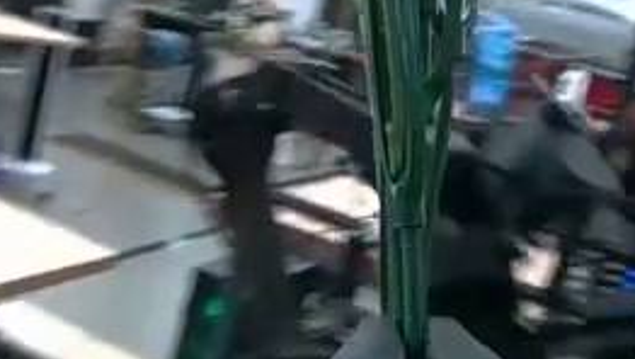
[request] Depth to the point at (95, 253), please.
[reply] 124 centimeters
[request] In terms of distance from the camera, does the point at (76, 93) exceed the point at (37, 350)? (yes/no)
[reply] yes
[request] So how far away from us is the point at (517, 246) in this picture?
[reply] 46 centimeters
[request] In this image, which is closer: the point at (195, 270) or the point at (454, 185)?
[reply] the point at (454, 185)
[request] what is distance of the point at (139, 8) to the camera
[reply] 502 centimeters
[request] How far is the point at (95, 253) located from the point at (195, 270)?
[reply] 117 centimeters
